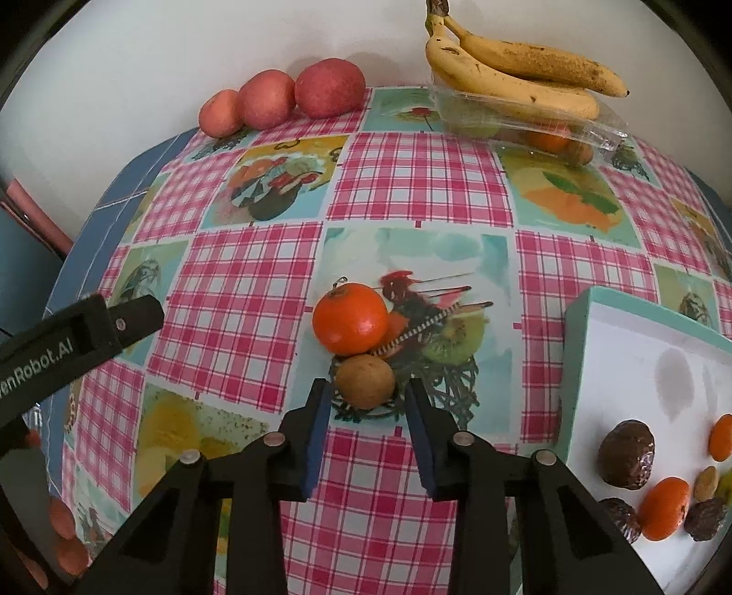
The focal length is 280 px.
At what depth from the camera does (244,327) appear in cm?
16.5

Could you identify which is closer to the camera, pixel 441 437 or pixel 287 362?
pixel 441 437

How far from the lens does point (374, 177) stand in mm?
192

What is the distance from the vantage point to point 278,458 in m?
0.072

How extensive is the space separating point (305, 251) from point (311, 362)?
0.240 ft

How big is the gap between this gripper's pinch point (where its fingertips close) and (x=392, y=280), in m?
0.065

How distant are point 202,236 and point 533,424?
0.271 metres

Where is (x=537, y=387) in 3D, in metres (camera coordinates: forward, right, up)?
(0.123, 0.090, -0.038)

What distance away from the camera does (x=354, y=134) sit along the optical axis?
230mm

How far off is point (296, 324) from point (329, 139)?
0.188 m

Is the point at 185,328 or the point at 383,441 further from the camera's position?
the point at 185,328

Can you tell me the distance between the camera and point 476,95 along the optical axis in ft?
0.475

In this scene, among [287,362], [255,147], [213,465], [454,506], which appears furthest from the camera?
[255,147]

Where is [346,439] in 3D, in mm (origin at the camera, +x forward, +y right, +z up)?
(131, -9, -62)

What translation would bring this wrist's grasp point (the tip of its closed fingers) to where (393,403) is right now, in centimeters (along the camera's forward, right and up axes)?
(0.5, 1.3, -0.8)

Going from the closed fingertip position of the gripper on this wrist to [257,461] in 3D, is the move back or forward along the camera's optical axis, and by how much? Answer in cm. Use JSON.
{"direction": "back", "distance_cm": 6.3}

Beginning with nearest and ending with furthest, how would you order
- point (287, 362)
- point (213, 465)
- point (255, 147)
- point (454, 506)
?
point (213, 465), point (454, 506), point (287, 362), point (255, 147)

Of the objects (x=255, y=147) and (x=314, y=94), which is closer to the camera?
(x=314, y=94)

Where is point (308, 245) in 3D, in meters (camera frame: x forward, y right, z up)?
(0.178, -0.037, 0.045)

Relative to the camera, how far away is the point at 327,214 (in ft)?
0.606

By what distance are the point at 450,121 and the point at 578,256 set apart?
0.143m

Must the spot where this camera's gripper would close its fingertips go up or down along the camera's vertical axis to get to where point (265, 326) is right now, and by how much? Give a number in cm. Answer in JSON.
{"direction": "up", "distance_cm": 2.9}

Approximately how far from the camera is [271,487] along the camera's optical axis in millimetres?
61

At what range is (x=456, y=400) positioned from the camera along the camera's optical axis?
13.0 centimetres

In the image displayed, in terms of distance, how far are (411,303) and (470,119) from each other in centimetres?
15.7

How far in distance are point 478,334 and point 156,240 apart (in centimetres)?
29.7

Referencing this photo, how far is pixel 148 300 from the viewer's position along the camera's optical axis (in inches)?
4.30
